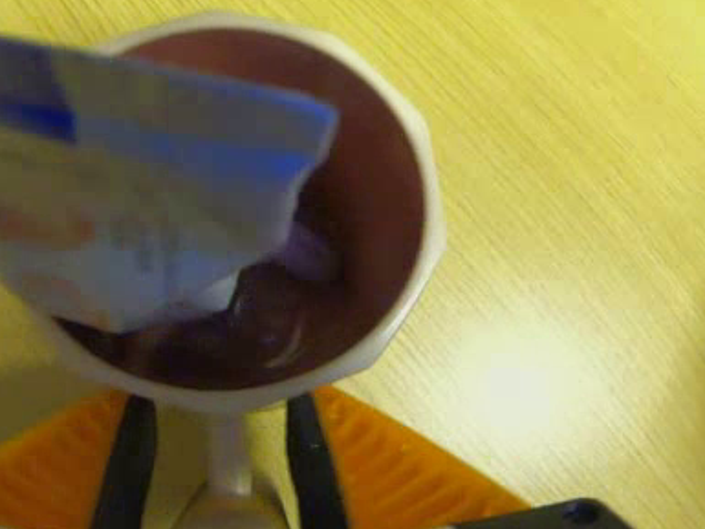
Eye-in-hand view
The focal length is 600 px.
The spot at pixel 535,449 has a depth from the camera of 19.3 cm.
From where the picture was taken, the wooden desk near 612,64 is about 22.6 cm away.
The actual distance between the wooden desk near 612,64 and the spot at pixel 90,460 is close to 24.7 cm.
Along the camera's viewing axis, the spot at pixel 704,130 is 23.1 cm out.
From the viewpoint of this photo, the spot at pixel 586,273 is 20.6 cm away.
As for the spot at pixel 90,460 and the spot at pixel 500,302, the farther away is the spot at pixel 500,302.
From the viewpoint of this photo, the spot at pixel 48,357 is 16.5 cm away.
